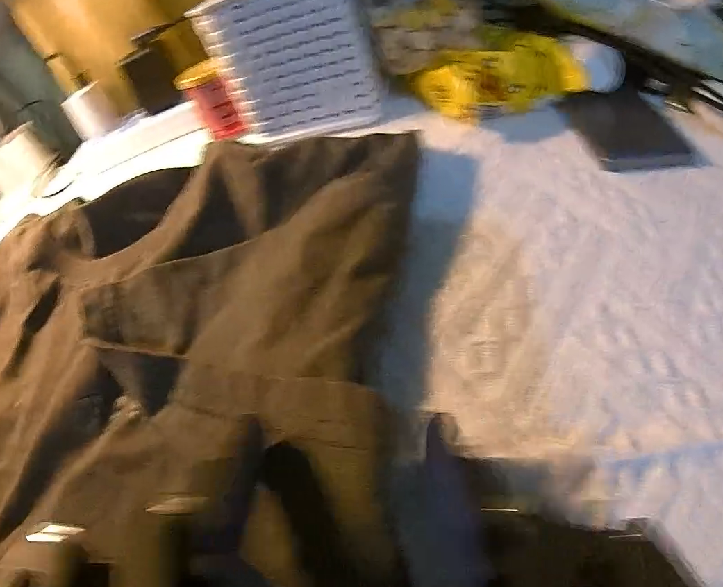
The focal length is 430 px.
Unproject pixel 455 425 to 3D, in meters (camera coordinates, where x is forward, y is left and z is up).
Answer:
(0.133, -0.031, -0.043)

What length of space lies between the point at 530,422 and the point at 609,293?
0.062m

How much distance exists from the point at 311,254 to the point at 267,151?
0.314 feet

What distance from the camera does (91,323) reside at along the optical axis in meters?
0.183

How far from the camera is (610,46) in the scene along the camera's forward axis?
0.196 meters

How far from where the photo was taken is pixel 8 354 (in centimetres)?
21.4

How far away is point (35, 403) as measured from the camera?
18.3 cm

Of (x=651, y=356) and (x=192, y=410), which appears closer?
(x=651, y=356)

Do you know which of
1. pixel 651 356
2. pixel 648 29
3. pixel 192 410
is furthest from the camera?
pixel 648 29

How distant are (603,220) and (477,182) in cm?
6.6

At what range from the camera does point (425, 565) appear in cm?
10.7

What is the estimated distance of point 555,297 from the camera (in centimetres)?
15.2

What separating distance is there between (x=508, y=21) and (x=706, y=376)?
23.9 cm

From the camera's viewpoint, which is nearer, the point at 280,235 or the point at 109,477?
the point at 109,477

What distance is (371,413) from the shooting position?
129 millimetres

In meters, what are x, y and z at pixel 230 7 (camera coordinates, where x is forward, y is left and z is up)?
(0.206, 0.076, 0.173)

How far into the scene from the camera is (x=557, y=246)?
16.7cm

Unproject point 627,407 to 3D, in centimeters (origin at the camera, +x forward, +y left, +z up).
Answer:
(11.8, -8.9, -3.7)

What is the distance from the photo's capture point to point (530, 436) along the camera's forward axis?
124 mm

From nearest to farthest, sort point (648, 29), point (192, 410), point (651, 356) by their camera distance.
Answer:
point (651, 356) < point (192, 410) < point (648, 29)

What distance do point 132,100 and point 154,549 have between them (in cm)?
44.9

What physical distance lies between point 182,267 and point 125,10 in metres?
0.289

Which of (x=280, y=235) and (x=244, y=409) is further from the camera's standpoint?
(x=280, y=235)
